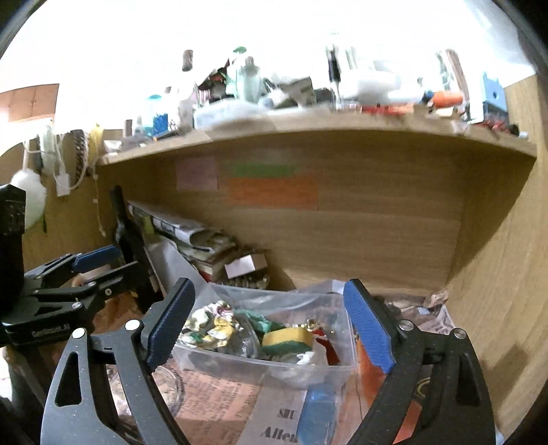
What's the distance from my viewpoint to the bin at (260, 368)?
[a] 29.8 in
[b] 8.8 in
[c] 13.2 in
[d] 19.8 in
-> [b]
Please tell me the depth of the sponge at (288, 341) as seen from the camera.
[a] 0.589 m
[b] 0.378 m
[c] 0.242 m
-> [c]
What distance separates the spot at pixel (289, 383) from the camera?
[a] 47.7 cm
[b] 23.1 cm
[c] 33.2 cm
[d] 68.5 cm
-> [b]
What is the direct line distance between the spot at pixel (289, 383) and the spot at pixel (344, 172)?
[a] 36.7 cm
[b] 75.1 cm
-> [a]
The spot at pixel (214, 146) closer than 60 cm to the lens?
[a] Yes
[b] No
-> [a]
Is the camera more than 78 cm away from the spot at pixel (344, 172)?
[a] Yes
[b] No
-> [b]
